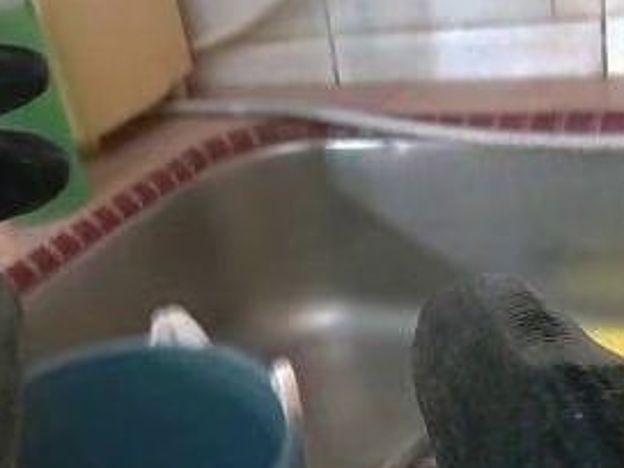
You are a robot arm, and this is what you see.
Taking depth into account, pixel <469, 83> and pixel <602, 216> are 14.2 centimeters apart.
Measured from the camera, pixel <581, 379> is 7.8 centimeters away.
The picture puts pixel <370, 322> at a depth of 65.6 centimeters.
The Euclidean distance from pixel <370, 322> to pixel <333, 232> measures 6.7 centimeters.
